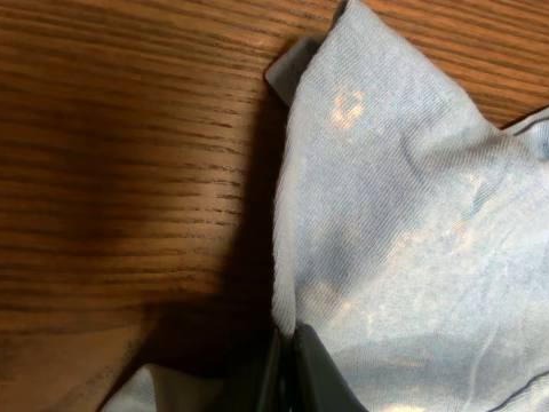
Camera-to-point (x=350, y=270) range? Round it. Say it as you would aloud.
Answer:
eleven centimetres
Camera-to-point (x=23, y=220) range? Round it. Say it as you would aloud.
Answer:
ten centimetres
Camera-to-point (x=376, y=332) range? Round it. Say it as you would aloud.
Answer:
twelve centimetres
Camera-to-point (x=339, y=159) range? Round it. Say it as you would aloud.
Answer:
eleven centimetres
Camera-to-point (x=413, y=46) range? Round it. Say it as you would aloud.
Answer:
eleven centimetres
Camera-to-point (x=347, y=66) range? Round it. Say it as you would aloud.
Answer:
ten centimetres
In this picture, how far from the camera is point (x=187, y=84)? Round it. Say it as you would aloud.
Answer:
eleven centimetres
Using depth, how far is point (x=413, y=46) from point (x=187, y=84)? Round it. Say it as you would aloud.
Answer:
seven centimetres
